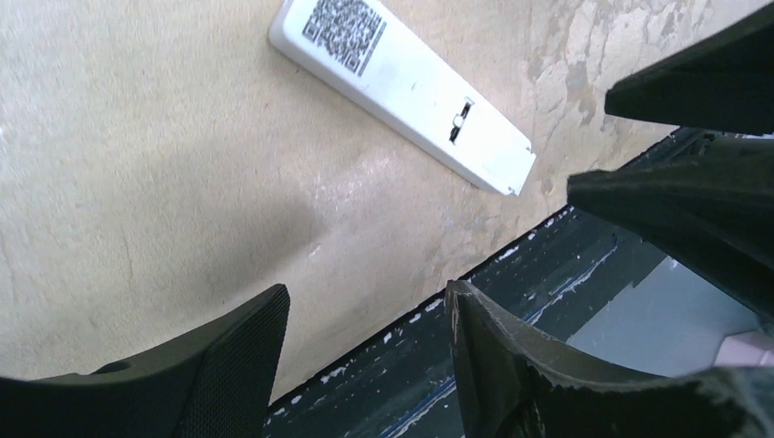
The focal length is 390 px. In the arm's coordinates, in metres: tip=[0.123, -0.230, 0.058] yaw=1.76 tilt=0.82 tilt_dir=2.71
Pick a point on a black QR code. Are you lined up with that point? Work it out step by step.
Black QR code: at (345, 26)
Going straight down, the gripper lands at: (319, 254)
Gap right in the picture: about 0.002 m
Gap up in the picture: about 0.096 m
Picture right, in the arm's axes = (cos(yaw), sin(yaw)) = (cos(1.76), sin(1.76)) = (-0.188, 0.982)
Picture up, in the arm's axes = (-sin(yaw), cos(yaw)) = (-0.982, -0.188)
Move = gap right * picture right + gap up * picture up = 0.002 * (-0.188, 0.982) + 0.096 * (-0.982, -0.188) = (-0.095, -0.016) m
New position = tip + move = (0.123, -0.230) + (-0.095, -0.016) = (0.028, -0.246) m
Length of the move = sqrt((-0.095)^2 + (-0.016)^2) = 0.096 m
Lined up (within 0.02 m)? 0.096 >= 0.02, so no
